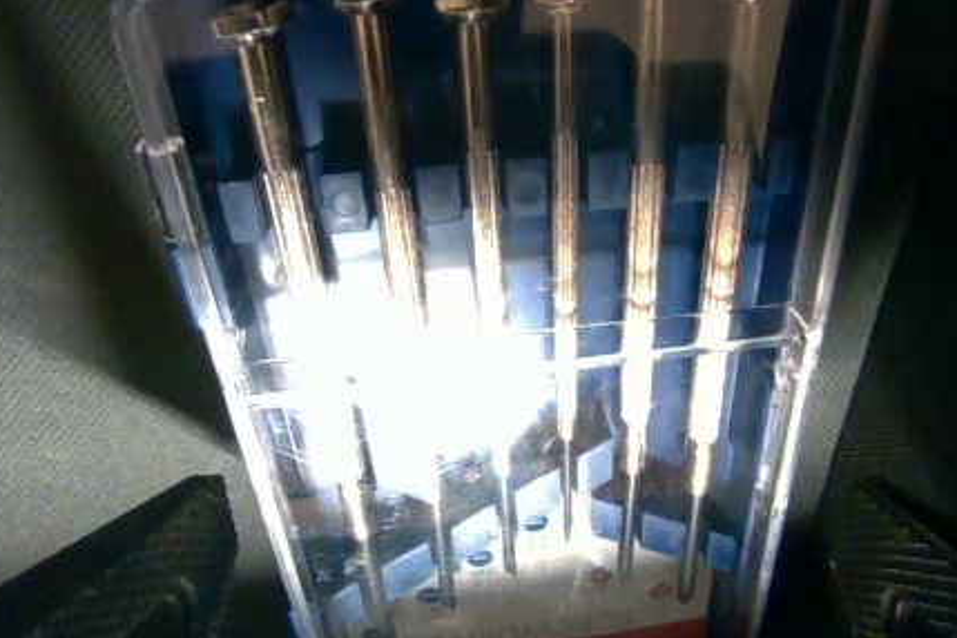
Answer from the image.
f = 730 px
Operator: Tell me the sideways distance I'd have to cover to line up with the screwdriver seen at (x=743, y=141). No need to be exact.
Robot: Probably 1 in to the right.
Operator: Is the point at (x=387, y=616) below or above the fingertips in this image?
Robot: The point at (x=387, y=616) appears below the fingertips in the image.
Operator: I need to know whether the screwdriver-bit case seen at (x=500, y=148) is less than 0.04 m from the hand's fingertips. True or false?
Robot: False
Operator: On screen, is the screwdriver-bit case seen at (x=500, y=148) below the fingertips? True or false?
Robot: False.
